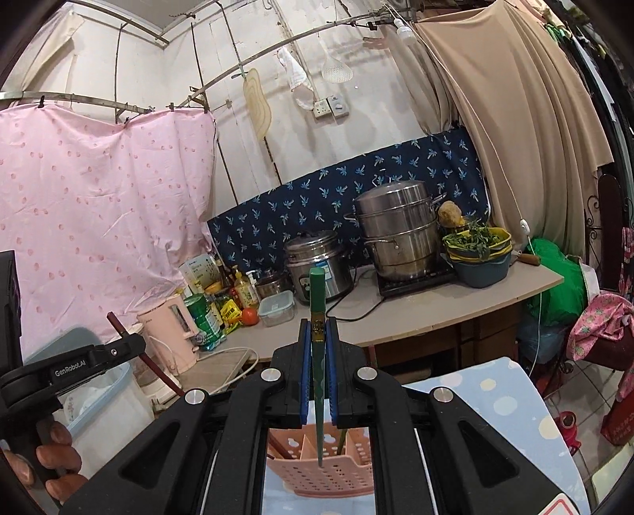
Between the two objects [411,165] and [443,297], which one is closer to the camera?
[443,297]

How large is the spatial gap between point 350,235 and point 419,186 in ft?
1.62

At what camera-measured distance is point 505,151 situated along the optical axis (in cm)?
74.2

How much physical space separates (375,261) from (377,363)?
36.6 cm

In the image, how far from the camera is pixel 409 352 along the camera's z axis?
75.2cm

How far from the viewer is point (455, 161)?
90.8 centimetres

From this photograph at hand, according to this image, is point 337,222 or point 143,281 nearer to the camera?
point 143,281

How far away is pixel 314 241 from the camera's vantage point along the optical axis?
937 mm

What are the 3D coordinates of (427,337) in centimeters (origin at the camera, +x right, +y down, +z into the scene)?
(36.0, 23.4, 73.2)

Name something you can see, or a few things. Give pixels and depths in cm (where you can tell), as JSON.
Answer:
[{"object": "utensil holder", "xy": [321, 472], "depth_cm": 23.8}, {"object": "light blue dotted cloth", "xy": [495, 400], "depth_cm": 31.8}, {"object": "green chopstick", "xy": [318, 329]}]

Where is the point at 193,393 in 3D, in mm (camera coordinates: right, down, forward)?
(-39, 40, 63)

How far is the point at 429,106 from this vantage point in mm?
923

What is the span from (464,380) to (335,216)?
2.997 ft

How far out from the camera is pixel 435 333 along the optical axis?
2.380ft

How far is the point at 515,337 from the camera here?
0.70 metres

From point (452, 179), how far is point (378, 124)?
47.1 centimetres

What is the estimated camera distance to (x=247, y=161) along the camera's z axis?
1249 millimetres
